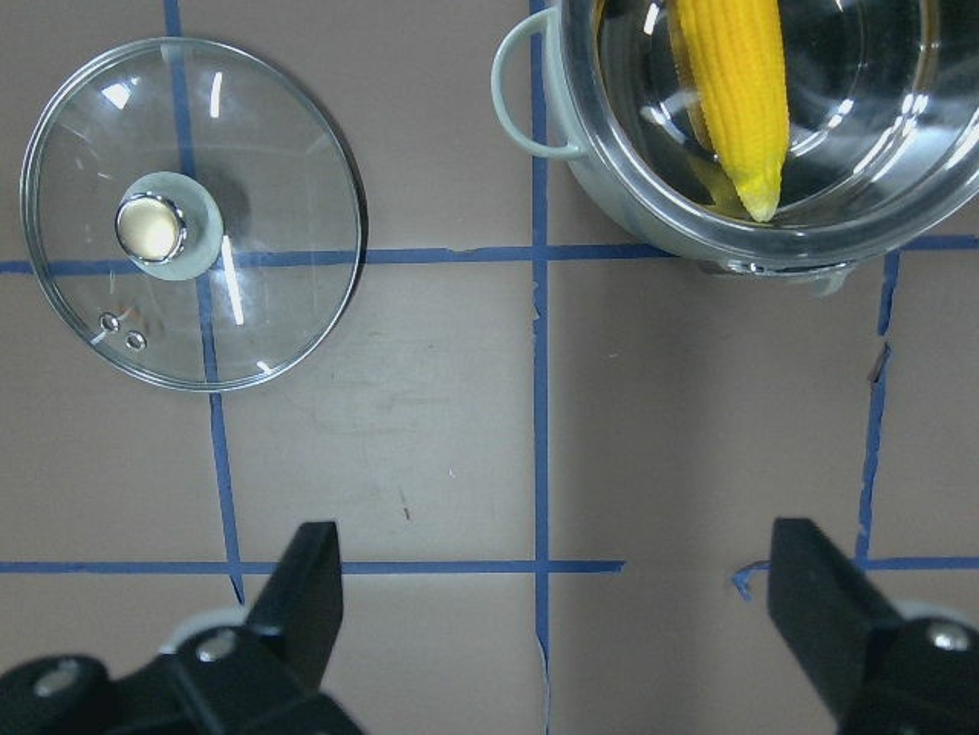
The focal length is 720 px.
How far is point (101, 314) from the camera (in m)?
0.51
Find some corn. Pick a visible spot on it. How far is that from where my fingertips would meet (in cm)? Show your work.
Where the fingertips would meet: pixel (553, 538), depth ≈ 15.9 cm
Corn: pixel (733, 92), depth ≈ 37.9 cm
Forward = object depth - fingertip depth = 37.9 - 15.9 = 22.0 cm
Right of the fingertips ≈ 11.1 cm
Down from the fingertips ≈ -18.3 cm
Distance = sqrt(forward^2 + right^2 + down^2) = sqrt(22.0^2 + 11.1^2 + (-18.3)^2) = 30.7 cm
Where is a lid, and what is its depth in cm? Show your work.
Position in the image: (262, 291)
Opposite edges: (193, 39), (193, 391)
Size in the image = 391 - 39 = 352 px
Actual size ≈ 23.9 cm
Depth = focal length * actual size / size in the image = 720 * 23.9 / 352 = 48.9 cm
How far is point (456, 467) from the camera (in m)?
0.53
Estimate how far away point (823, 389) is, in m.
0.50
